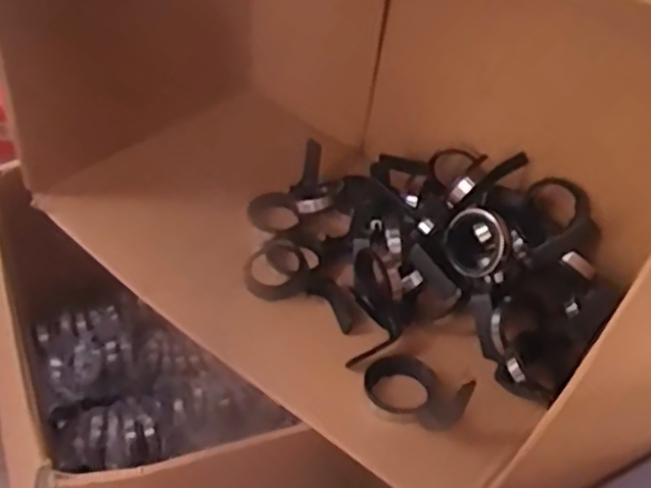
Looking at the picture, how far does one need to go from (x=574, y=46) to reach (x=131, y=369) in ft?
2.29

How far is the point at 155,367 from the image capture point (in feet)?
3.22

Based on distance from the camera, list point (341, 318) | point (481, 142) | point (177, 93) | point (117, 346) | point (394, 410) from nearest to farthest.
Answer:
1. point (394, 410)
2. point (341, 318)
3. point (481, 142)
4. point (117, 346)
5. point (177, 93)

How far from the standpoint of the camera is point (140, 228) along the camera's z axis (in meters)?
0.90

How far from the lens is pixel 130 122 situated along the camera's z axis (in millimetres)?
1182

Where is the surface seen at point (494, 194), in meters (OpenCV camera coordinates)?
(0.189, -0.056, 0.800)

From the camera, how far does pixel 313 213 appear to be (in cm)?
88.5

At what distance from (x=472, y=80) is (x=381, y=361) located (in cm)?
36.6

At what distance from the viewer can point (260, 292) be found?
80.2cm

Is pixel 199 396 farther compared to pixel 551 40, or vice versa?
pixel 199 396

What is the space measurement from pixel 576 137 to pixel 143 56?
2.212ft

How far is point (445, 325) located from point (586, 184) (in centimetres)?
22.6

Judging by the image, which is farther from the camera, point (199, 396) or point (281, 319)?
point (199, 396)

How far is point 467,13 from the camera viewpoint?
0.83m

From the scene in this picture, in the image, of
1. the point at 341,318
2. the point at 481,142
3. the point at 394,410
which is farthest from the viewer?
the point at 481,142

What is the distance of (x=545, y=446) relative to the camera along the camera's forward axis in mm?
491

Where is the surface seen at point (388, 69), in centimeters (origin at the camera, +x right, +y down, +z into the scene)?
(7.9, -21.7, 88.9)

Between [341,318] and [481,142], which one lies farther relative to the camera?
[481,142]

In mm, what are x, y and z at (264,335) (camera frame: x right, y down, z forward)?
(-66, 99, 777)

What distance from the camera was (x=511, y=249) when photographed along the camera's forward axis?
2.469 feet

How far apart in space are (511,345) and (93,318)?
0.61m

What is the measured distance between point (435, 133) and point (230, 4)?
424 mm

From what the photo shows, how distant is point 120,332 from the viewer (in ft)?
3.36
